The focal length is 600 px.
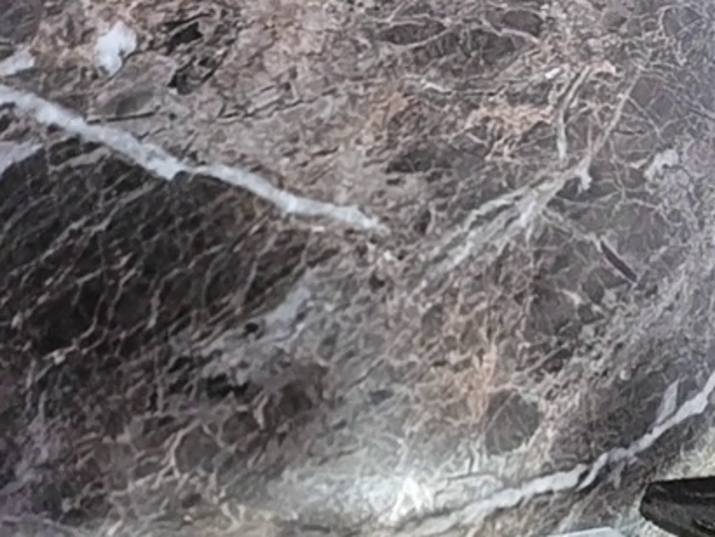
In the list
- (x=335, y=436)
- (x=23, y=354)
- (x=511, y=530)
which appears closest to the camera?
(x=23, y=354)

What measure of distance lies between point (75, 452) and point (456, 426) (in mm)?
80

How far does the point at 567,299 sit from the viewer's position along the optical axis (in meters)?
0.138

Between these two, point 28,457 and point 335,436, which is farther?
point 335,436

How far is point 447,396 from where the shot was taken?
12.8cm

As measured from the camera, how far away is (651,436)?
0.512 feet

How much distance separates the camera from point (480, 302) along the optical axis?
0.423 ft

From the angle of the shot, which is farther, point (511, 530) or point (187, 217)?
point (511, 530)

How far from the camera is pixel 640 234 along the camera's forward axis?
0.480 feet

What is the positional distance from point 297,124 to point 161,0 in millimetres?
35

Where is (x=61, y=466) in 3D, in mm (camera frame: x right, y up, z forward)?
(-55, -37, 99)

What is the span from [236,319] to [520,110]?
7.7 centimetres

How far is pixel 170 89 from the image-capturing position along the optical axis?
10.2 centimetres

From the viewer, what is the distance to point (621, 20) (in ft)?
0.458

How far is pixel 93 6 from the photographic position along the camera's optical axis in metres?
0.095

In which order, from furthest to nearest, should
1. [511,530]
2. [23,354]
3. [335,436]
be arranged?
[511,530], [335,436], [23,354]

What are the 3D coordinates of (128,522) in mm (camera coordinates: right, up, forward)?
(-44, -50, 105)

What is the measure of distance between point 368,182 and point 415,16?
0.037 meters

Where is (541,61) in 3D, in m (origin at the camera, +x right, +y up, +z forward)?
(0.044, 0.048, 0.130)

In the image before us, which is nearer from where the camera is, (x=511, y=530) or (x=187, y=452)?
(x=187, y=452)

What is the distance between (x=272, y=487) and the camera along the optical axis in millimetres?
115

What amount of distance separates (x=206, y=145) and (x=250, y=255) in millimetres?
22
